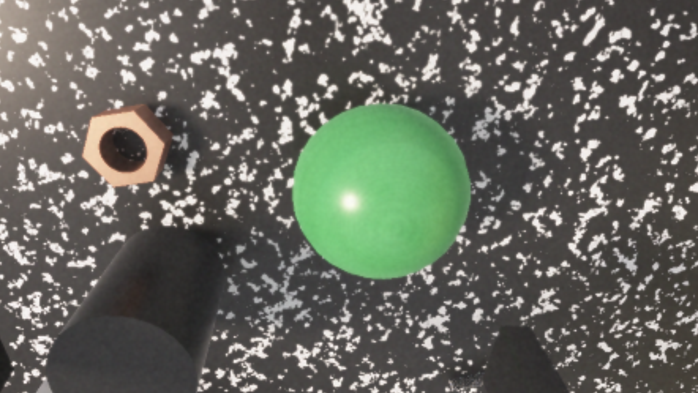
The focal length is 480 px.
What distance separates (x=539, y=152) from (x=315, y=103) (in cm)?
6.6

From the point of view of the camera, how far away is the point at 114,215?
0.137 metres

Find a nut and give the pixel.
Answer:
(109, 155)

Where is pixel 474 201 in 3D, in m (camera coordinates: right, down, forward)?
(0.037, 0.001, 0.148)

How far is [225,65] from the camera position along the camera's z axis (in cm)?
12.5

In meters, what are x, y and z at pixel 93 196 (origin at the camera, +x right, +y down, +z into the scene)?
(-0.076, 0.000, 0.134)

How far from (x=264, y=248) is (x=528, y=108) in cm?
8.6

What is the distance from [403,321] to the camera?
162mm

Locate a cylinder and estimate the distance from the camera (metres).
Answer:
(141, 333), 0.101 metres

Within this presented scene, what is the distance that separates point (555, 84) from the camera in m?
0.137

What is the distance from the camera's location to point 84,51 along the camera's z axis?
0.119 meters

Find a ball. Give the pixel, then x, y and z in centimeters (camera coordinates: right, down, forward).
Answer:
(381, 191), at (0.6, -0.1, 9.8)

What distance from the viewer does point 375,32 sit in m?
0.126

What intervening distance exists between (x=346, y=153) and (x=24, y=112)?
9.3 cm

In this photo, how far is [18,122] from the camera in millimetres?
124

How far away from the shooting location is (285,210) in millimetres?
142
